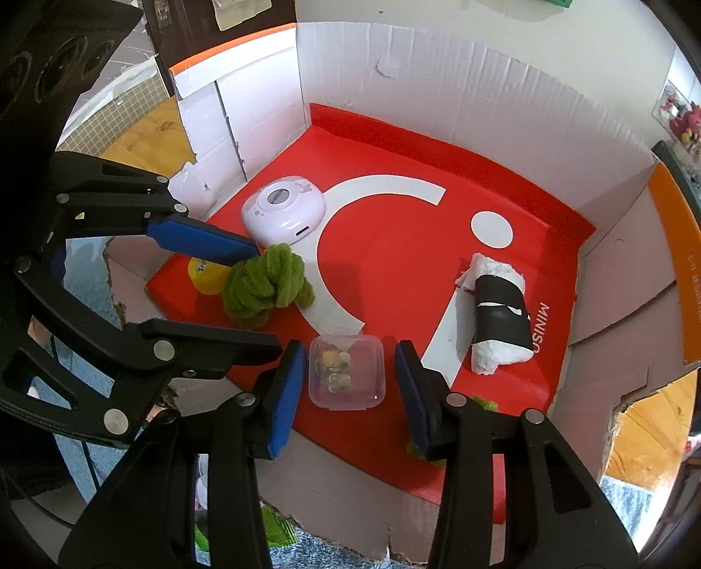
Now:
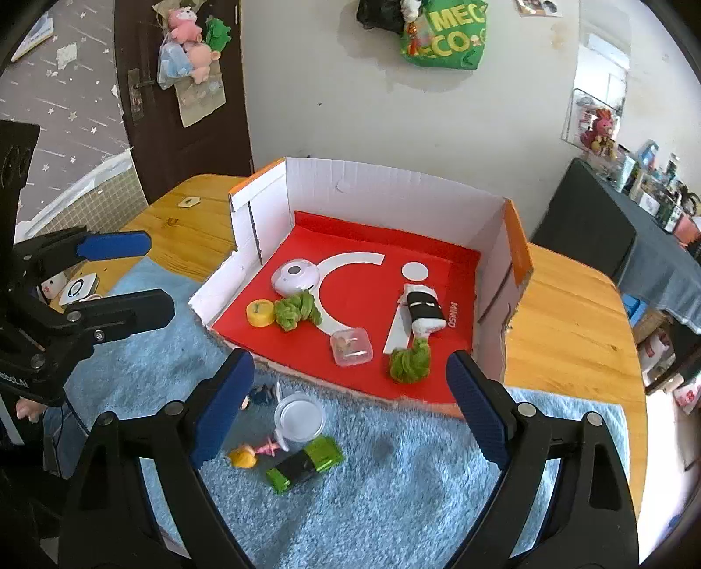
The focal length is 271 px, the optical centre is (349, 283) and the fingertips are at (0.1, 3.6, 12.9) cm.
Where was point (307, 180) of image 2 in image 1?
[330, 54]
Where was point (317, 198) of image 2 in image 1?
[344, 85]
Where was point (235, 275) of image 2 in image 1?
[193, 199]
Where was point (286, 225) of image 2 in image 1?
[296, 123]
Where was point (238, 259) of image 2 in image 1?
[198, 174]
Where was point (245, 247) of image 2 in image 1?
[211, 154]
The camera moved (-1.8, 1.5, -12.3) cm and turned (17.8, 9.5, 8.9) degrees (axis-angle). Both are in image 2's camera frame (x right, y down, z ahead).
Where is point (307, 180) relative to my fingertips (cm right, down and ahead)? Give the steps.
In image 1: (330, 54)
Lens distortion: too large to triangulate
Depth by eye ≈ 31.3 cm
Right of the camera ≈ -5.1 cm
Down from the camera ≈ -12.8 cm
From the fingertips = (right, down, depth) - fingertips = (-5.1, -12.8, 31.3) - (0.1, 3.6, 12.9) = (-5.2, -16.4, 18.4) cm
If I closed now, would that point be between the fingertips? no
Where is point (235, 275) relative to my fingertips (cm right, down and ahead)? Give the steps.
In image 1: (193, 199)
Lens distortion: too large to triangulate
Depth by eye ≈ 27.8 cm
Right of the camera ≈ -12.5 cm
Down from the camera ≈ -0.9 cm
From the fingertips = (right, down, depth) - fingertips = (-12.5, -0.9, 27.8) - (0.1, 3.6, 12.9) = (-12.6, -4.5, 14.9) cm
If I closed now, would that point be between the fingertips? no
